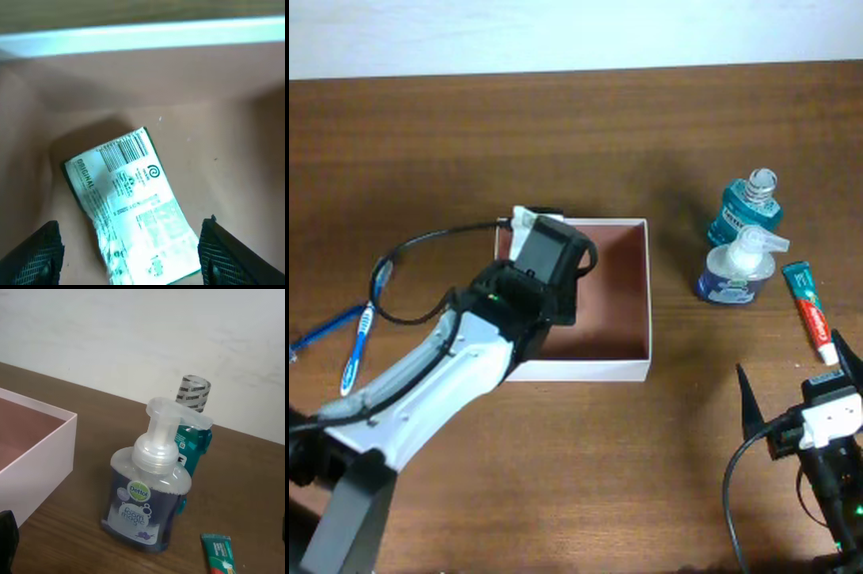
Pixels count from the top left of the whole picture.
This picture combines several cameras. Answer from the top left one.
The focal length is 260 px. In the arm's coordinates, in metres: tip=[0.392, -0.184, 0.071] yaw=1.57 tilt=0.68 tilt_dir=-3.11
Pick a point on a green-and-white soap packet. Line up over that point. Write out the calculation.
Green-and-white soap packet: pixel (128, 207)
Spot straight below the gripper: (132, 222)
Offset right in the image ≈ -0.003 m
Offset up in the image ≈ 0.009 m
Image right, in the arm's axes = (cos(yaw), sin(yaw)) = (cos(1.57), sin(1.57)) = (0.001, 1.000)
Image up, in the arm's axes = (-sin(yaw), cos(yaw)) = (-1.000, 0.001)
Move = offset right · image right + offset up · image up = -0.003 · (0.001, 1.000) + 0.009 · (-1.000, 0.001) = (-0.009, -0.003) m
Goal = tip + move = (0.392, -0.184) + (-0.009, -0.003) = (0.383, -0.187) m
Length of the move = √((-0.009)² + (-0.003)²) = 0.009 m
Lined up already (within 0.02 m)? 0.009 < 0.02, so yes
